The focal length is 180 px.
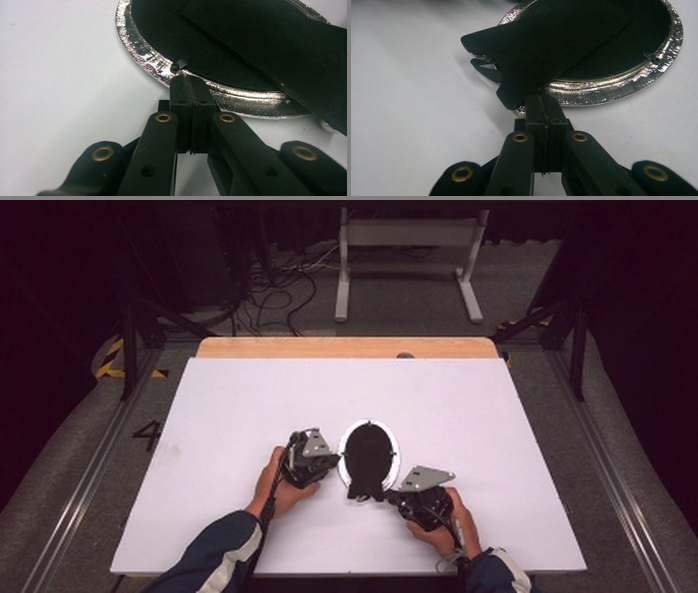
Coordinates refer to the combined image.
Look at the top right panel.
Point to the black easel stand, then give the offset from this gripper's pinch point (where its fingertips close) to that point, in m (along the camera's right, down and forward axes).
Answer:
(547, 49), offset (0.007, -0.039, 0.007)

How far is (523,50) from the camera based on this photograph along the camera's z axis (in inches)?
4.69

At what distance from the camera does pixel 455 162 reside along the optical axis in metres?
0.100

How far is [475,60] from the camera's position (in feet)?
0.404

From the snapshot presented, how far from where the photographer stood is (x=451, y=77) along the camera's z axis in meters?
0.128

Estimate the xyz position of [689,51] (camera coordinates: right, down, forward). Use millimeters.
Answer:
(137, -38, 147)

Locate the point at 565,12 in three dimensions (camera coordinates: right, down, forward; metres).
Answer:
(0.033, -0.067, 0.140)

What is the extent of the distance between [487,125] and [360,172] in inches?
2.81

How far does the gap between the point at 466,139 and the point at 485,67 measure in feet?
0.164

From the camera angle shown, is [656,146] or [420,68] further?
[420,68]

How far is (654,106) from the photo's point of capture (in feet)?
0.395

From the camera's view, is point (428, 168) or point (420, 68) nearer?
point (428, 168)

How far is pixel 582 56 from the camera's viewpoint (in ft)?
0.391

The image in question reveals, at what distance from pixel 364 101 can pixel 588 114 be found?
14.8cm

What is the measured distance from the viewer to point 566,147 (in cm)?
6.5

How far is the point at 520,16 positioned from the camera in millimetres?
144

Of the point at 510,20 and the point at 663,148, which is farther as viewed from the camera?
the point at 510,20

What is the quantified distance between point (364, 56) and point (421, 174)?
0.348ft
